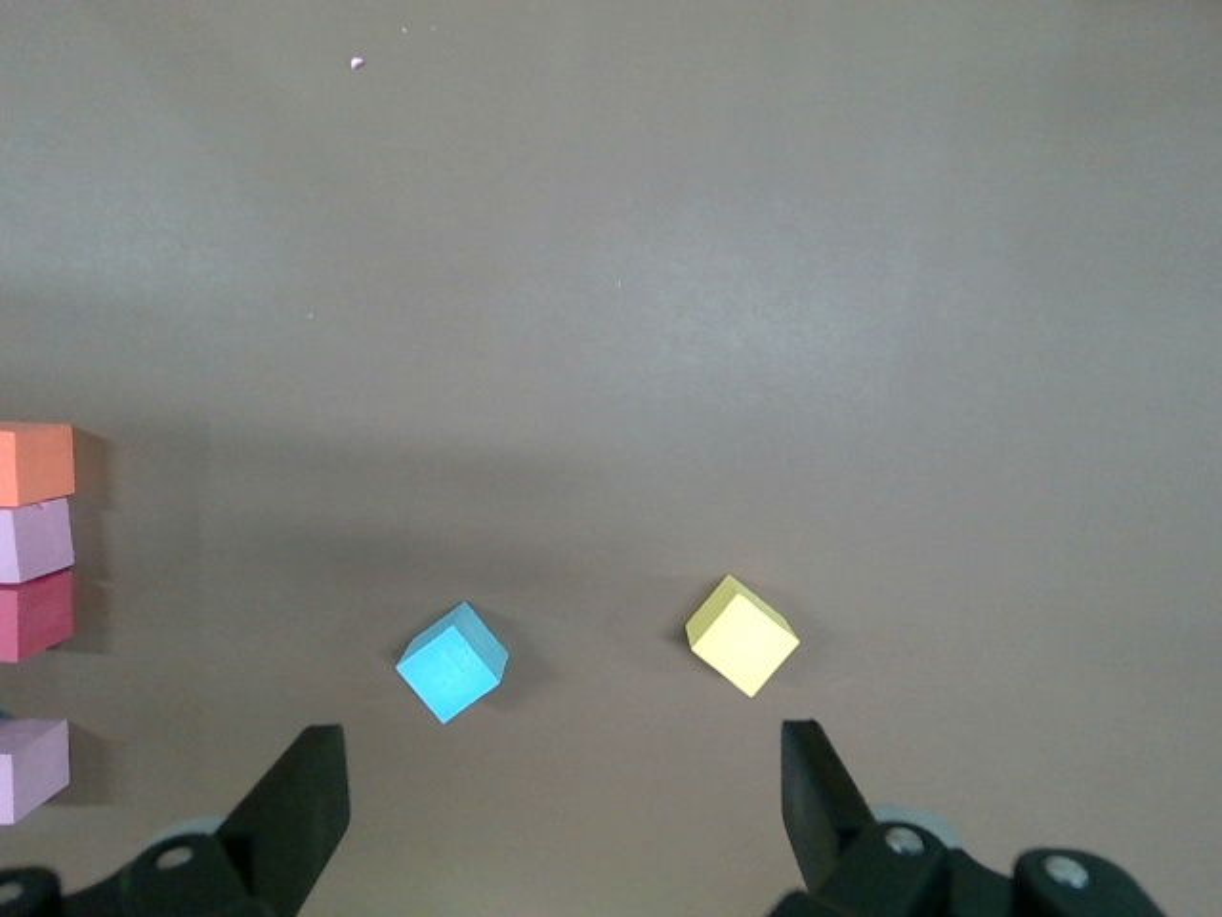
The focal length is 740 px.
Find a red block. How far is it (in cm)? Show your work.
Location: (35, 610)
Opposite edges: (37, 579), (37, 652)
Size in the image = 652 − 579 = 73 px
Physical size ≈ 6.0 cm
Depth = focal length × physical size / size in the image = 740 × 6.0 / 73 = 60.8 cm
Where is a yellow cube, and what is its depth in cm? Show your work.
Location: (739, 635)
Opposite edges: (702, 604), (779, 668)
Size in the image = √((779 − 702)² + (668 − 604)²) = 100 px
Physical size ≈ 7.9 cm
Depth = focal length × physical size / size in the image = 740 × 7.9 / 100 = 58.5 cm
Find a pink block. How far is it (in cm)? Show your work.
Location: (31, 744)
Opposite edges: (35, 721), (35, 809)
Size in the image = 809 − 721 = 88 px
Physical size ≈ 7.1 cm
Depth = focal length × physical size / size in the image = 740 × 7.1 / 88 = 59.7 cm
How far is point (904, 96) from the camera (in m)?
0.578
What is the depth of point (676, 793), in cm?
65.4
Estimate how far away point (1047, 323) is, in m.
0.599
